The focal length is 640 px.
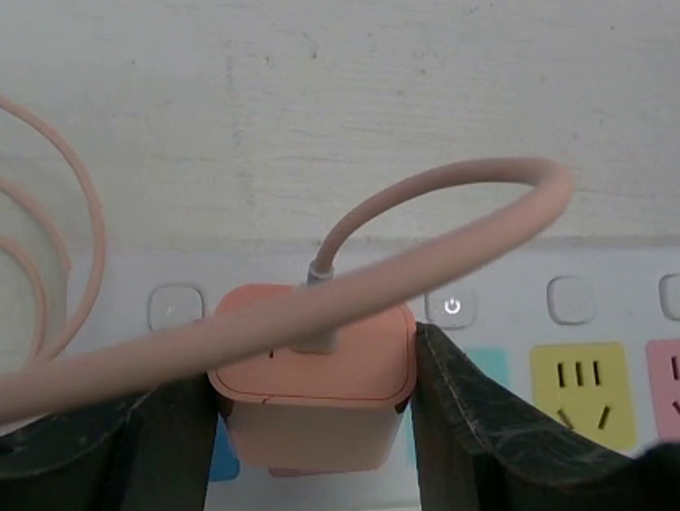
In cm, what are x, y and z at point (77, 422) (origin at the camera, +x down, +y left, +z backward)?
(2.3, 3.6, -8.6)

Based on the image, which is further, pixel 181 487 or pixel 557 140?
pixel 557 140

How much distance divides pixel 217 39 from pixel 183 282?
9.4cm

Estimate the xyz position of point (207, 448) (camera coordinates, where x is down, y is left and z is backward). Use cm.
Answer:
(3.9, 2.7, -12.9)

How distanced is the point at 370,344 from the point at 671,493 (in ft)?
0.313

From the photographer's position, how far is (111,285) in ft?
0.707

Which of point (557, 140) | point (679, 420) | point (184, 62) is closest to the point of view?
point (679, 420)

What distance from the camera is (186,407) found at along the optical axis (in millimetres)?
112

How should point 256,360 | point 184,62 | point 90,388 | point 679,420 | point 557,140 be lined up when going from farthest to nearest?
point 557,140
point 184,62
point 679,420
point 256,360
point 90,388

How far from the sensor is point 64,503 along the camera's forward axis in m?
0.063

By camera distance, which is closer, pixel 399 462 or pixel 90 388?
pixel 90 388

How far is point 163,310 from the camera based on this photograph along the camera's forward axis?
0.709 ft

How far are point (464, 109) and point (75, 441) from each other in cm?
21.0

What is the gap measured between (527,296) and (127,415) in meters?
0.150

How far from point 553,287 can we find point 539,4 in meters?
0.134

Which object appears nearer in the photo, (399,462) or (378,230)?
(399,462)

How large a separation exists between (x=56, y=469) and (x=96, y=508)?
0.011 metres

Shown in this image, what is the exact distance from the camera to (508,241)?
0.073 meters

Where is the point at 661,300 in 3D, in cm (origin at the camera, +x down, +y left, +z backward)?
(1.5, -11.0, -21.6)

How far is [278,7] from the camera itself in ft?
0.821

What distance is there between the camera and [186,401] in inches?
4.41

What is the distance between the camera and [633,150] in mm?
264

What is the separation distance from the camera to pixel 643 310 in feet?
0.703
